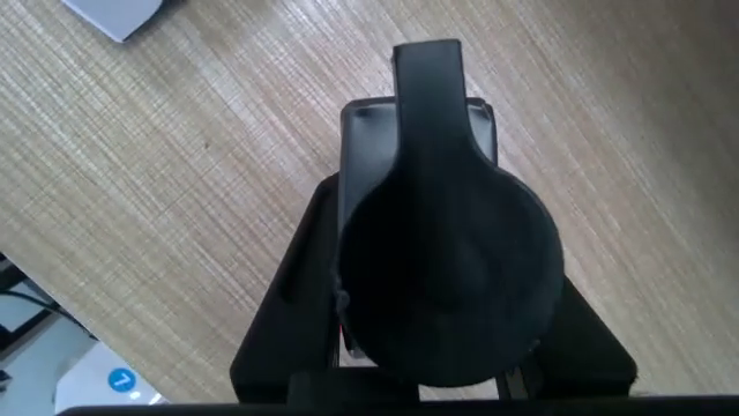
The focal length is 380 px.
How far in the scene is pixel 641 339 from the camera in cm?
21.0

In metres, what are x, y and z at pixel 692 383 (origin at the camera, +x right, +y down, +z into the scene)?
(0.187, 0.102, 0.218)

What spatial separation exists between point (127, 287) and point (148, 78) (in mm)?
99

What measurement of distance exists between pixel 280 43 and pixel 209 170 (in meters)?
0.069

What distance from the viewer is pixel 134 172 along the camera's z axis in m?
0.177

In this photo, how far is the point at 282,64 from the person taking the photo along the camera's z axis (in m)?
0.179

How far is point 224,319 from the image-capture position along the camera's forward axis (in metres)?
0.188

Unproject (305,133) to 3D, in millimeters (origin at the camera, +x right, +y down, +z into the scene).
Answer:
(-31, -35, 184)

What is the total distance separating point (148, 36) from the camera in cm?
17.1

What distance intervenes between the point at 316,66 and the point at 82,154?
0.380 ft

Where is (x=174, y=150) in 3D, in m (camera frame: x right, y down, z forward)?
(-0.091, -0.026, 0.178)

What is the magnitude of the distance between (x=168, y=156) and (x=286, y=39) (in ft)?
0.258

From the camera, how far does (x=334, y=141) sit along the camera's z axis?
185 mm

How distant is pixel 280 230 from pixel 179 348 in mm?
77

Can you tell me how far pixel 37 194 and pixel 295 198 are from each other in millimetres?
117

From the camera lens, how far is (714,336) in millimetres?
213

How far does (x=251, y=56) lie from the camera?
177 millimetres

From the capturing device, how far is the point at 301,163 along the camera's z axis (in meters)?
0.185
